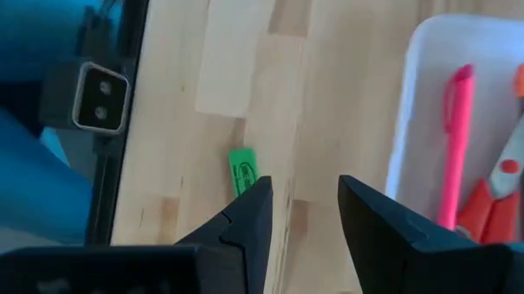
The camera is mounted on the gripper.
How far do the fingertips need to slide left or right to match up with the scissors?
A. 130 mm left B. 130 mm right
B
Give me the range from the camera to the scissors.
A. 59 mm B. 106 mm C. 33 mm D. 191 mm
D
